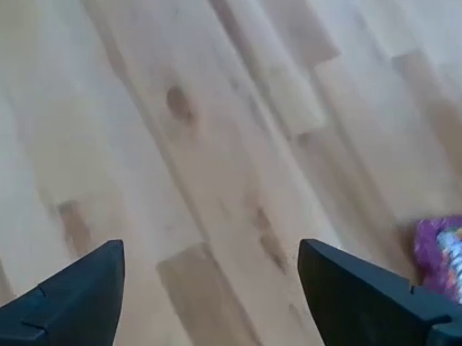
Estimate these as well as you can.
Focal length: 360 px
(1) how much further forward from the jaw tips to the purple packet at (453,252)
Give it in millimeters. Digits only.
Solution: 140
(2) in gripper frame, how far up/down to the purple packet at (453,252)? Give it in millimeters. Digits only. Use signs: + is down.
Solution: 80
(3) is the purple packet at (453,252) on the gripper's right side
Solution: Yep.
